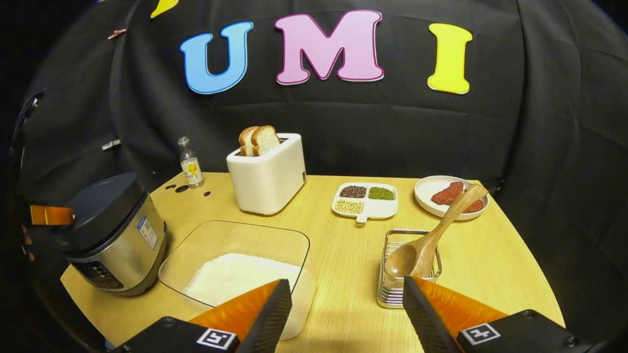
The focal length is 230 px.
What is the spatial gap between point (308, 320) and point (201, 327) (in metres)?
0.25

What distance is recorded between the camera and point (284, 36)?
59.3 cm

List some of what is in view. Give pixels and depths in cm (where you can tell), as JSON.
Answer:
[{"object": "rice cooker", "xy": [112, 234]}, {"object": "wooden spoon", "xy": [431, 241], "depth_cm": 25.0}, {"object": "wire chopstick holder", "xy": [392, 293]}, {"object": "white toaster", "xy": [268, 170], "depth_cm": 49.3}, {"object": "small bottle", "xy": [190, 163], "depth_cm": 66.2}]

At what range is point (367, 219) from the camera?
1.597 feet

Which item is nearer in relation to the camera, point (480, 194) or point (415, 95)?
point (480, 194)

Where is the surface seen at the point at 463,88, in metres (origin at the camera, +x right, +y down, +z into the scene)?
(0.524, -0.371, 0.628)

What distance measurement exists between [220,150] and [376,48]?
26.74 inches

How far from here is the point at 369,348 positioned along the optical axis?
8.00 inches

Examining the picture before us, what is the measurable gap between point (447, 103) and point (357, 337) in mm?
812

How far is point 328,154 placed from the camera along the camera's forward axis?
0.78 metres

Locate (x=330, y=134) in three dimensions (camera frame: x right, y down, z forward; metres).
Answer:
(0.053, -0.163, 0.751)

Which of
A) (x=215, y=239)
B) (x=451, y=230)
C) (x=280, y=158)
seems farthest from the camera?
(x=280, y=158)

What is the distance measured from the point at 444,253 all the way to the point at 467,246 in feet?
0.20

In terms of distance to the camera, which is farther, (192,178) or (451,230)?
(192,178)

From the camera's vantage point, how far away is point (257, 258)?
1.216 feet

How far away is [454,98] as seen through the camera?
2.129ft

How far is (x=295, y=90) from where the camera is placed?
2.254 feet

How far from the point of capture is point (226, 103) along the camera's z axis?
711mm
